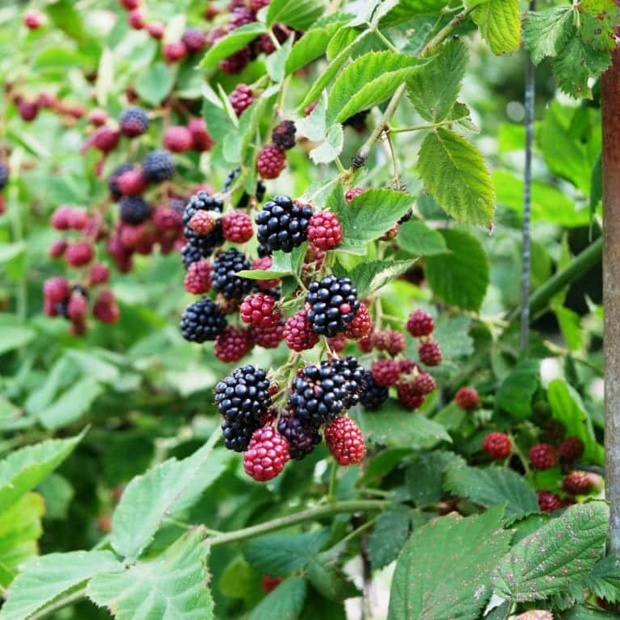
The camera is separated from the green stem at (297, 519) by 61.7 centimetres.
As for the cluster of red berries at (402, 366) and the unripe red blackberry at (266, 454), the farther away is the cluster of red berries.
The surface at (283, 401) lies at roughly 51.8 centimetres from the camera.
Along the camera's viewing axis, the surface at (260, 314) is 51.4 centimetres out.
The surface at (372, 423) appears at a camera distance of 59.0 centimetres.
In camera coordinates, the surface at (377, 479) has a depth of 67.1 centimetres.
